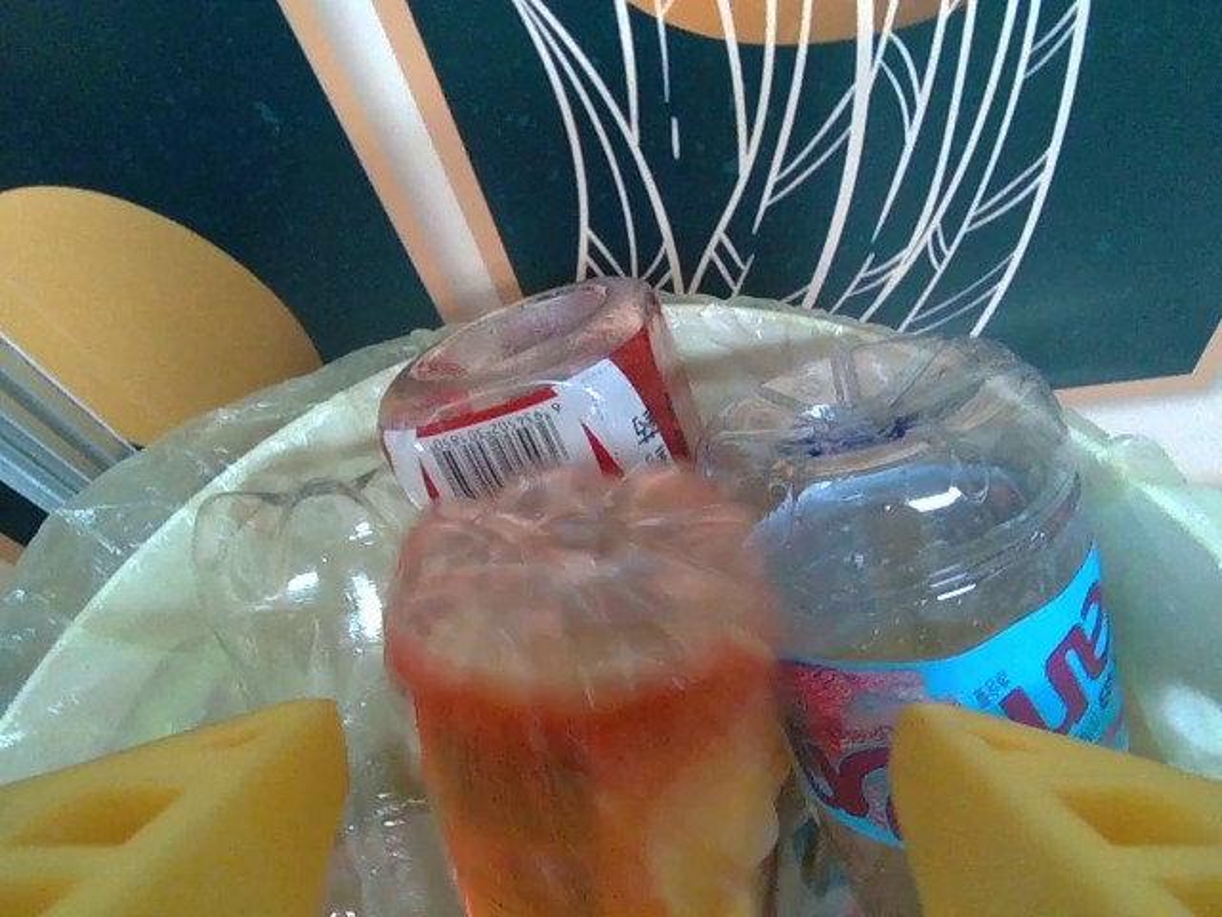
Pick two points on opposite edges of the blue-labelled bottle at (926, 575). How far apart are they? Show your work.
True size ≈ 5.6 cm
Edges: (786, 621), (1088, 524)
Size in the image = √((1088 - 786)² + (621 - 524)²) = 317 px
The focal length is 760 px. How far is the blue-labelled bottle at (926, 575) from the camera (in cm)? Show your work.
Distance = focal length · true size / size in the image = 760 · 5.6 / 317 = 13.4 cm
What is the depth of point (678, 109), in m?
0.270
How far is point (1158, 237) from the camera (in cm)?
30.5
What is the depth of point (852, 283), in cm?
32.9
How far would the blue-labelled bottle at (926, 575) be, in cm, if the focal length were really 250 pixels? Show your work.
Distance = focal length · true size / size in the image = 250 · 5.6 / 317 = 4.4 cm
